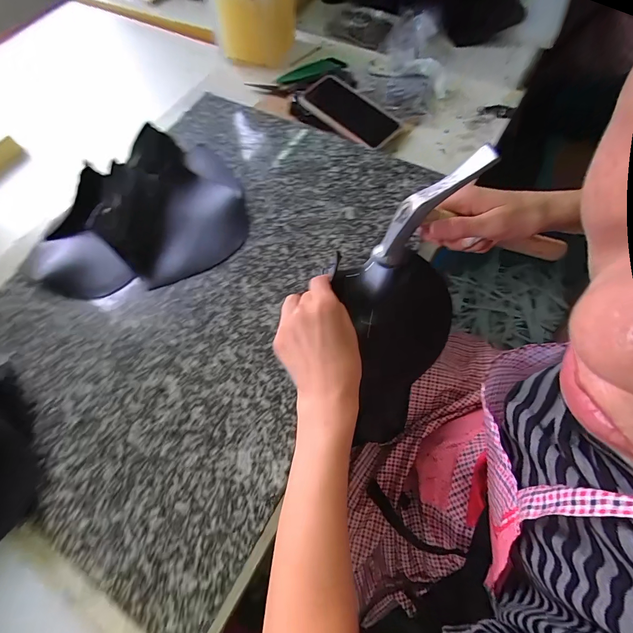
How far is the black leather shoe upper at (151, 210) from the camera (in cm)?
42.5
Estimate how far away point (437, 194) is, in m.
0.332
